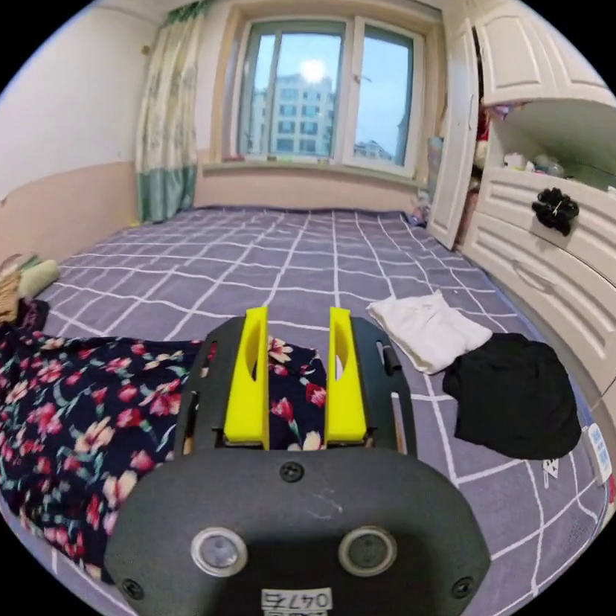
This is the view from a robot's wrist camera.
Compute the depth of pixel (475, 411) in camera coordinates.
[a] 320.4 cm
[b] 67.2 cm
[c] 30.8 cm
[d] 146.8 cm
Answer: c
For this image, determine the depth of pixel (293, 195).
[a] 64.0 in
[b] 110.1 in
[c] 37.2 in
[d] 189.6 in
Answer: a
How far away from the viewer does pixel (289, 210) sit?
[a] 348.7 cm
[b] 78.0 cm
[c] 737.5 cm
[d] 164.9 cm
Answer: d
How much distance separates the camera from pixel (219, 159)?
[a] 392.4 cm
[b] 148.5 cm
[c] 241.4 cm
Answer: b
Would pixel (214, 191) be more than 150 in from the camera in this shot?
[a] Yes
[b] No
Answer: b
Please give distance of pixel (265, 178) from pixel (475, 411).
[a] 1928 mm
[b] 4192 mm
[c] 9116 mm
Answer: a
